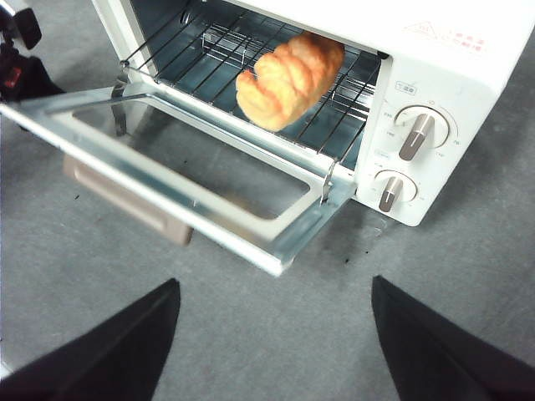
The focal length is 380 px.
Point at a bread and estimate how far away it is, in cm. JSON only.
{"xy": [298, 73], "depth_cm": 31.8}
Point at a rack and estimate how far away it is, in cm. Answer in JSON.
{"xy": [197, 52], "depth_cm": 48.6}
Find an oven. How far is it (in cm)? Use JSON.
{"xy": [162, 142], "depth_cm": 46.2}
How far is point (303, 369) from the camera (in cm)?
32.6
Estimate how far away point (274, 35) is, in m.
0.493
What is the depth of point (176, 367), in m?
0.332
